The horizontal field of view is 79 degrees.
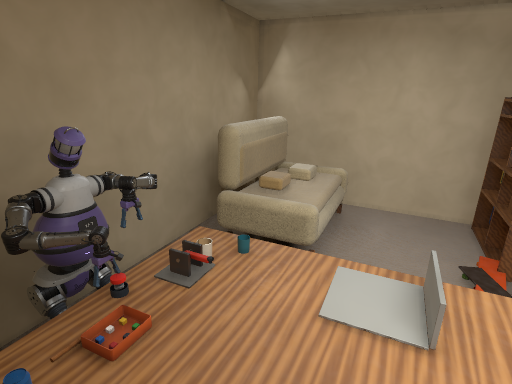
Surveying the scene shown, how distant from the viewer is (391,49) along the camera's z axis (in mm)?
4138

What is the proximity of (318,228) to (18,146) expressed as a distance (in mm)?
2515

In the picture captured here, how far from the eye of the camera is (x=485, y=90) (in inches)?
151.22

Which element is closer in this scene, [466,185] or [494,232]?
[494,232]

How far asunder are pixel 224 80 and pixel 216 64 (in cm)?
26.5

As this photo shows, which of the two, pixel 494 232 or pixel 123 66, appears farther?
pixel 494 232

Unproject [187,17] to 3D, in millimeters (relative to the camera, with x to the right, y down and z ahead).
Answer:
(-716, -1824, 3264)

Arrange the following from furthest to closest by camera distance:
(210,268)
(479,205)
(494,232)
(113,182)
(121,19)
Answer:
1. (479,205)
2. (494,232)
3. (121,19)
4. (113,182)
5. (210,268)

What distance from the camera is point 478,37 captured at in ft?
12.252

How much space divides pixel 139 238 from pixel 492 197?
3969 millimetres

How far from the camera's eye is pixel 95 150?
8.227ft

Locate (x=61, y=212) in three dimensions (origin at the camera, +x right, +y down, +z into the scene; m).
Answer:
(-1.052, 0.111, 1.689)

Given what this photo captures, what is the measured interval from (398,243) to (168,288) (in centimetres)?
304.1

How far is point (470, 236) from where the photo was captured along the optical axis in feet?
12.904

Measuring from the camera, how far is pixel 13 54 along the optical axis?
189.3 cm

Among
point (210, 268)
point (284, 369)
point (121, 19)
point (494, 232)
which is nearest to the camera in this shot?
point (284, 369)

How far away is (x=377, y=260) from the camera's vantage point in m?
3.302

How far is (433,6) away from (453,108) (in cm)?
125.8

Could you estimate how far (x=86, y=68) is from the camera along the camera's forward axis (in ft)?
7.653

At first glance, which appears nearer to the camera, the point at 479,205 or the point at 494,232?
the point at 494,232

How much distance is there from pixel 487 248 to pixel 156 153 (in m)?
3.785

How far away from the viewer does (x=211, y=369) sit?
1077mm

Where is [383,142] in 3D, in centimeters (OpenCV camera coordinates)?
(183.1, -71.1, 448.4)
